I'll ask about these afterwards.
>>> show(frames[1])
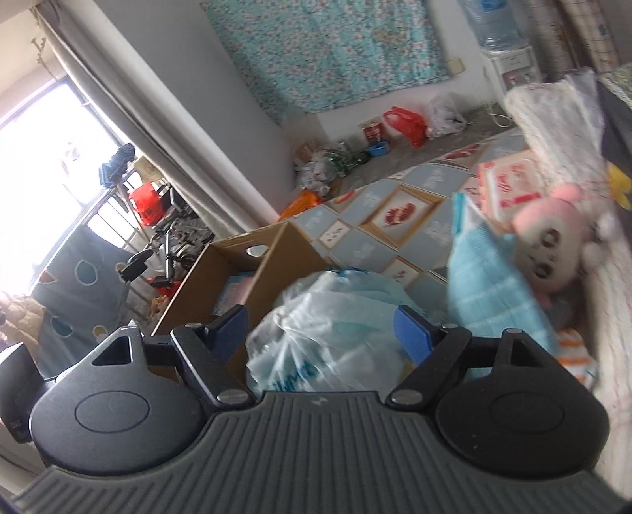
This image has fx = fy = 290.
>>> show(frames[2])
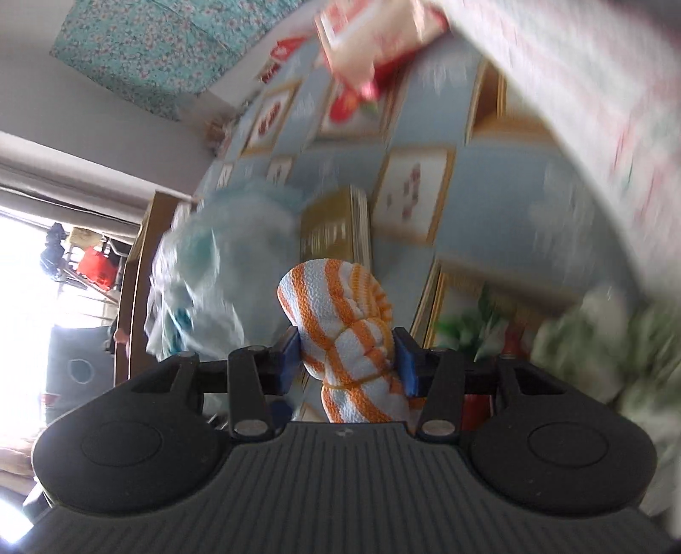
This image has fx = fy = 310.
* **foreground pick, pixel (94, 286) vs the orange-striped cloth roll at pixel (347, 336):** orange-striped cloth roll at pixel (347, 336)
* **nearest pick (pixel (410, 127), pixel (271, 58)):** pixel (410, 127)
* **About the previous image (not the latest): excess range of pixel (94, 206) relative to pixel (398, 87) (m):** 0.50
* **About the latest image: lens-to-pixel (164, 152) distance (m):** 1.57
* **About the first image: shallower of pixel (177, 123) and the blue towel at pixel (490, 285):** blue towel at pixel (490, 285)
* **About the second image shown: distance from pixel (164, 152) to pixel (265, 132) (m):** 1.49
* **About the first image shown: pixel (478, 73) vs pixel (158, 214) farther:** pixel (158, 214)
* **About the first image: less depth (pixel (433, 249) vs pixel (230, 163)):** pixel (433, 249)
